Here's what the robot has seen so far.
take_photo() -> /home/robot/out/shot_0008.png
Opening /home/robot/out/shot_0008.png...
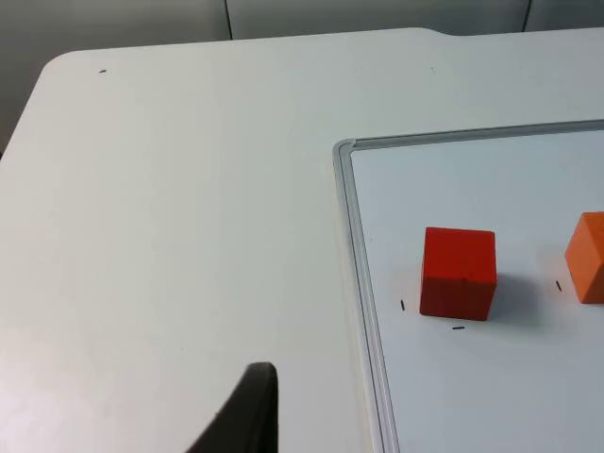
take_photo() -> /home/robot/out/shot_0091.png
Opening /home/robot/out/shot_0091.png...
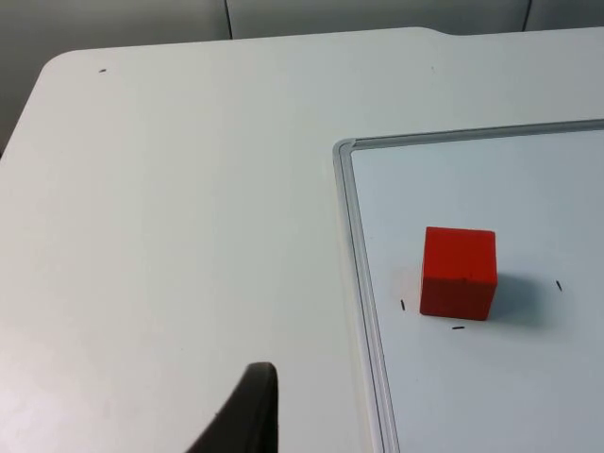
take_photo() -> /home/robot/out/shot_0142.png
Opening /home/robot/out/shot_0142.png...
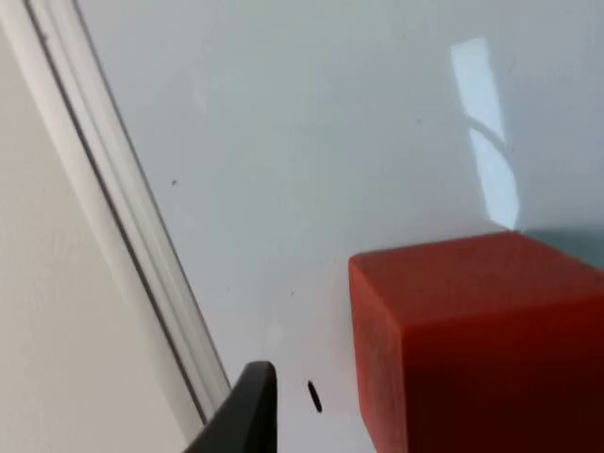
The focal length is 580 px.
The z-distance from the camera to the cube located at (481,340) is 13 cm.
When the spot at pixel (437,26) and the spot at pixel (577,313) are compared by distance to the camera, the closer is the spot at pixel (577,313).
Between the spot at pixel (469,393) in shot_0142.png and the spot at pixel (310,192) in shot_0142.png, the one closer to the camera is the spot at pixel (469,393) in shot_0142.png.
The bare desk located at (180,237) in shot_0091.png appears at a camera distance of 52 cm.
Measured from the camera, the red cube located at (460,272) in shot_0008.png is 41 cm away.
